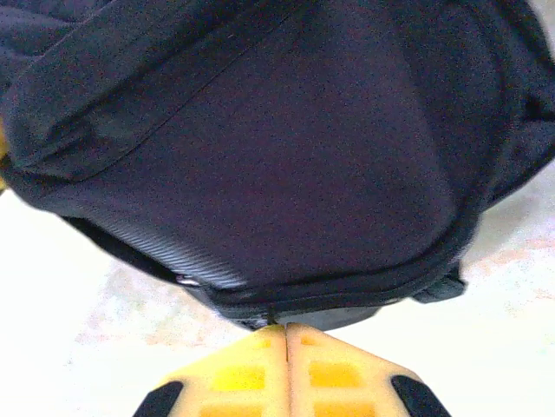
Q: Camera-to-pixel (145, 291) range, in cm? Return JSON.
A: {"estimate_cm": 29.3}
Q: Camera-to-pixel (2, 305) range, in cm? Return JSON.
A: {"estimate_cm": 33.2}
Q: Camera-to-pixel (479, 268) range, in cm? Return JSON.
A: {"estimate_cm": 23.0}
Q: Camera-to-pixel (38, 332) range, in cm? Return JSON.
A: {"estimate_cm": 31.4}
